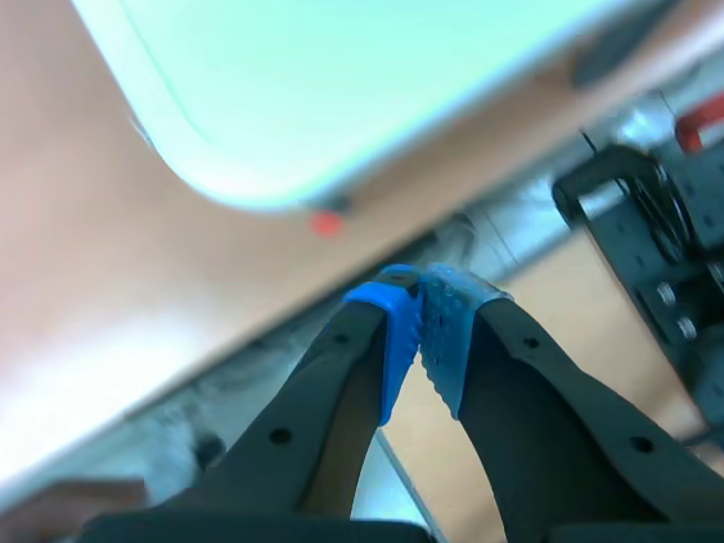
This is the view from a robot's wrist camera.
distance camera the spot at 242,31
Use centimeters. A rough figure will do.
about 24 centimeters
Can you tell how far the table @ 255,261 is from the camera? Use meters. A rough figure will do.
about 0.47 meters
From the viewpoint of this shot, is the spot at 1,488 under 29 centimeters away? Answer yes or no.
no
